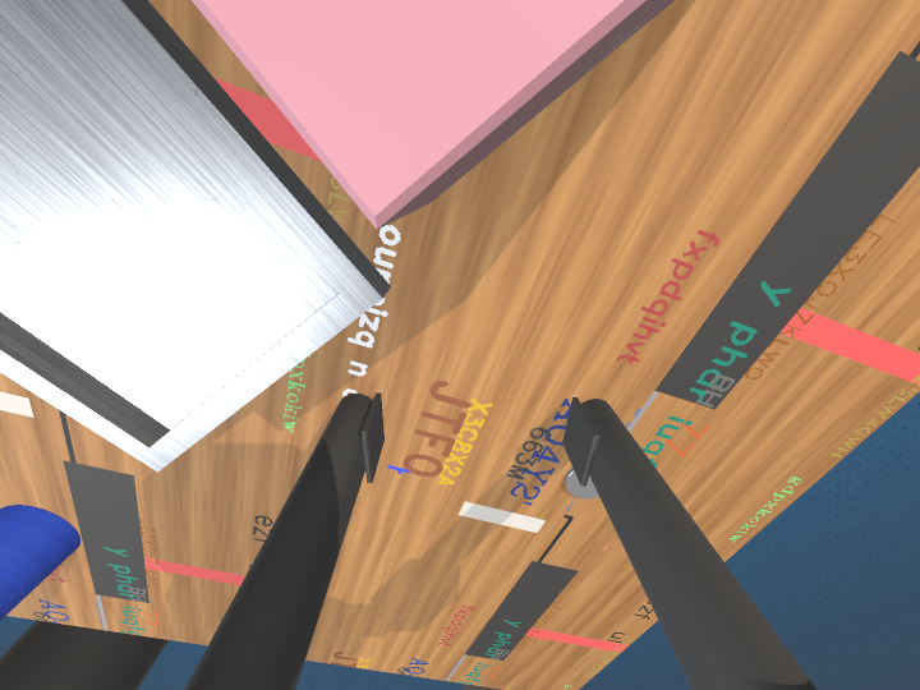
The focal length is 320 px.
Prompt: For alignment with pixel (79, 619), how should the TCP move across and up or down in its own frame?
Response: Move 8.2 inches to the left and 5.3 inches down to align with pixel (79, 619).

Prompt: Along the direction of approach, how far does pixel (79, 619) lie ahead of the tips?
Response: Close to 0.2 inches.

